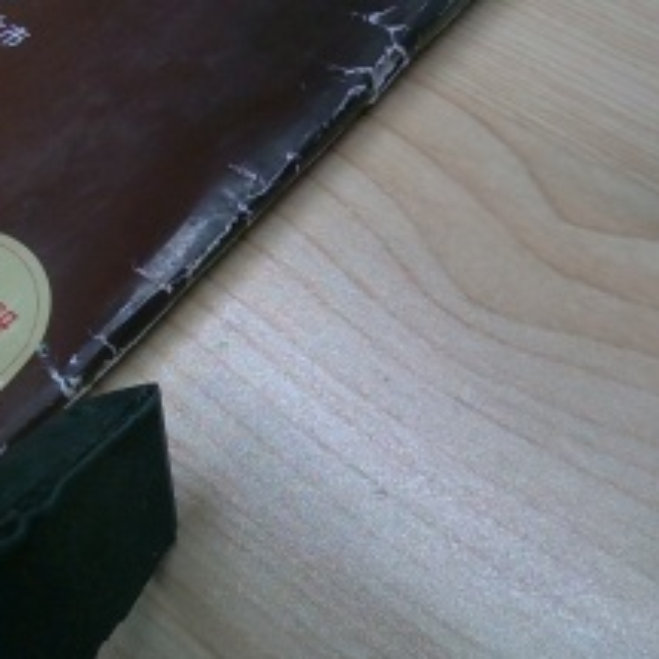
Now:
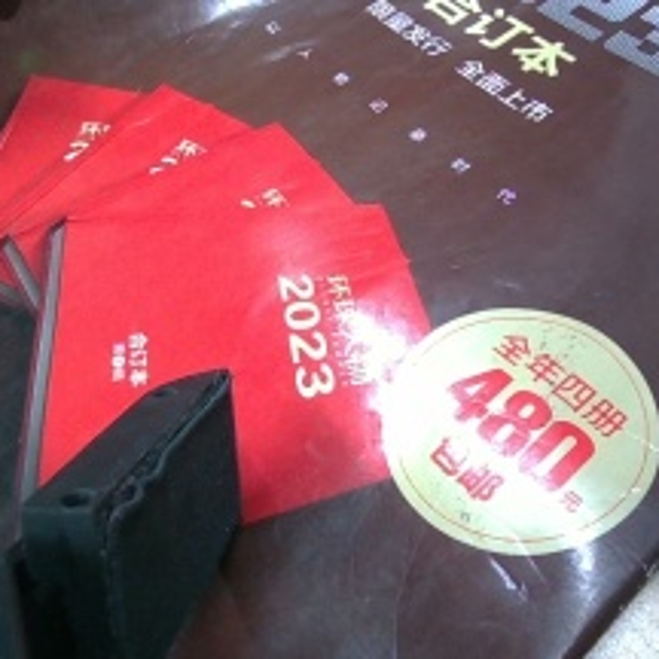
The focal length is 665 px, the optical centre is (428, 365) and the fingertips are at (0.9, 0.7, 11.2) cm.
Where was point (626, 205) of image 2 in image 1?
[77, 117]
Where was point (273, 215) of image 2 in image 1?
out of view
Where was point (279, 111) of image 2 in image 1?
out of view
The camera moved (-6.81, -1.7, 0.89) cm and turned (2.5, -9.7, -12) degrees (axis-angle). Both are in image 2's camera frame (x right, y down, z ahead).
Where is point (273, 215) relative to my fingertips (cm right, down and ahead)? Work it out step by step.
Match in image 1: out of view, so can't triangulate
Estimated depth ≈ 11.5 cm
Right of the camera = (x - centre x) × depth / focal length = (273 - 428) × 11.5 / 665 = -2.7 cm
Down from the camera = (y - centre y) × depth / focal length = (215 - 365) × 11.5 / 665 = -2.6 cm
From the fingertips = (right, down, depth) - fingertips = (-2.7, -2.6, 11.5) - (0.9, 0.7, 11.2) = (-3.6, -3.3, 0.3) cm
Would the fingertips close on that exact spot? no
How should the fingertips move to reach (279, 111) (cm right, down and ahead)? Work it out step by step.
Match in image 1: out of view, so can't triangulate
Estimated depth ≈ 13.4 cm
Right of the camera = (x - centre x) × depth / focal length = (279 - 428) × 13.4 / 665 = -3.0 cm
Down from the camera = (y - centre y) × depth / focal length = (111 - 365) × 13.4 / 665 = -5.1 cm
From the fingertips = (right, down, depth) - fingertips = (-3.0, -5.1, 13.4) - (0.9, 0.7, 11.2) = (-3.9, -5.8, 2.2) cm
Would the fingertips close on that exact spot? no
